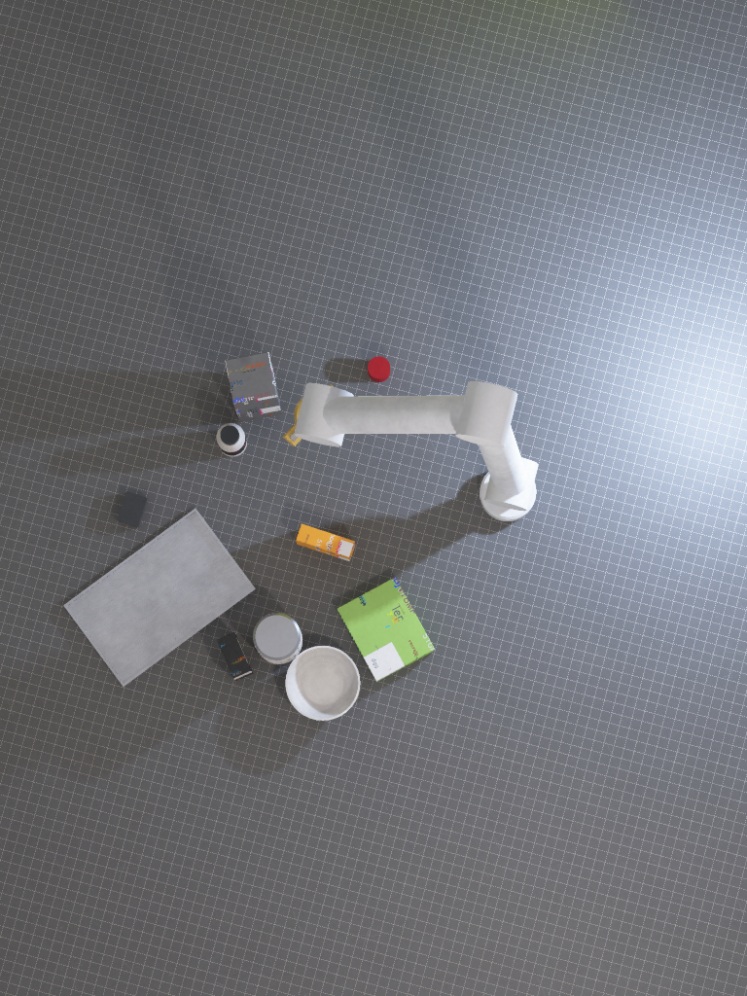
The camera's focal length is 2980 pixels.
The real-world distance between pixel (169,440) and the can at pixel (277,638) is approximately 1.3 ft.
Looking through the camera, pixel (561,752) is about 15.4 ft away.
The camera sees the cylinder at pixel (378,369) at a depth of 15.5 ft.
Pixel (100,103) has a depth from the camera of 15.8 ft.
Along the camera's viewing axis, the can at pixel (277,638) is 15.1 ft out.
The box at pixel (234,657) sits 15.2 ft from the camera.
Pixel (169,440) sits 15.6 ft from the camera.
